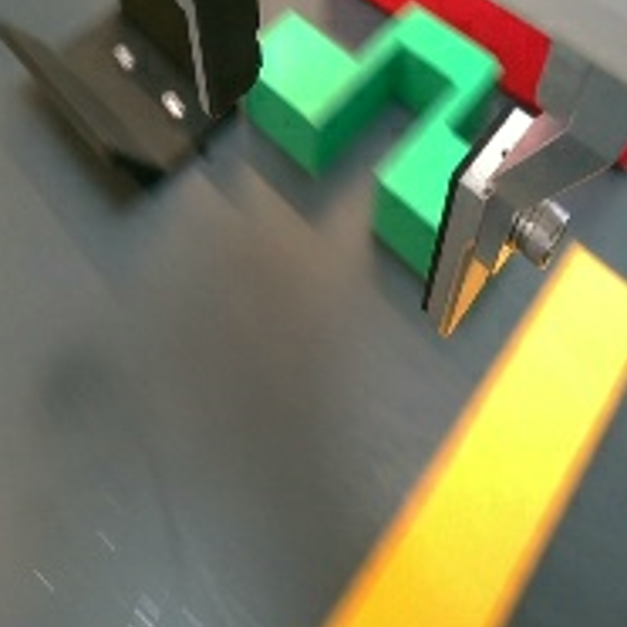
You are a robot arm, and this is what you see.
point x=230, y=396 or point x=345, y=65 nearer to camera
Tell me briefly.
point x=230, y=396
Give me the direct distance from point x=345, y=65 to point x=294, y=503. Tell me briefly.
Roughly 7.1 inches in a straight line.
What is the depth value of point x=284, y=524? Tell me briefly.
Point x=284, y=524 sits about 8.6 inches away.
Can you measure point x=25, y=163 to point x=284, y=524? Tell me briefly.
That's roughly 8.8 inches.
